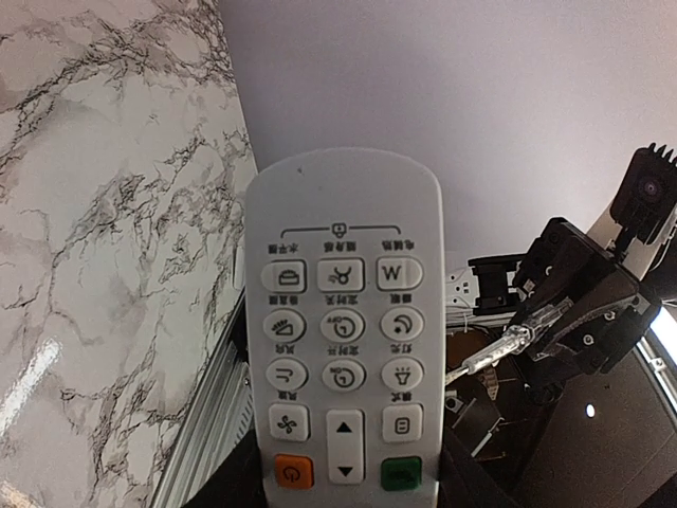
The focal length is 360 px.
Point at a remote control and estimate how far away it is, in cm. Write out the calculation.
Location: (344, 246)
Endpoints: (249, 328), (443, 328)
Apparent size = 443 − 249 = 194 px
Actual size ≈ 4.3 cm
Distance = focal length × actual size ÷ apparent size = 360 × 4.3 ÷ 194 = 8.0 cm
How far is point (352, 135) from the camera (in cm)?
58.9
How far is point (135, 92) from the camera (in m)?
0.275
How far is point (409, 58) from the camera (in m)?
0.513
